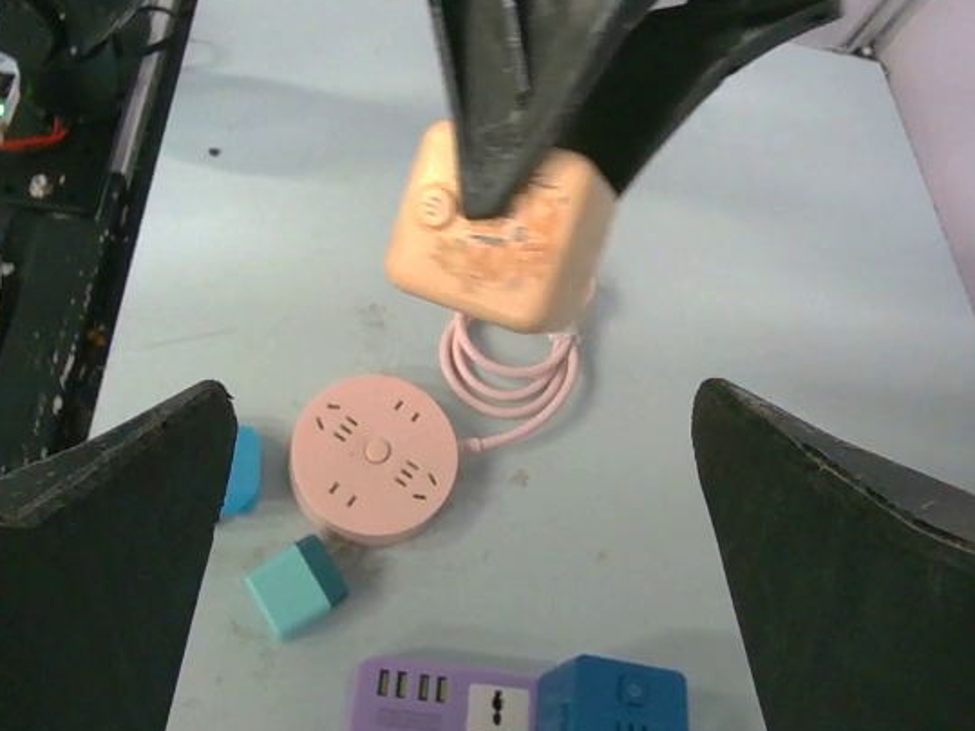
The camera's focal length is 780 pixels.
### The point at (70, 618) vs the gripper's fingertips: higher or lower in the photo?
lower

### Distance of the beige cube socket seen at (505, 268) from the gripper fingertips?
9.1 cm

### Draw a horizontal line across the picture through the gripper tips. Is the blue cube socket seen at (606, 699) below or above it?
below

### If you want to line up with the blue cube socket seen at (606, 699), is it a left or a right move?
right

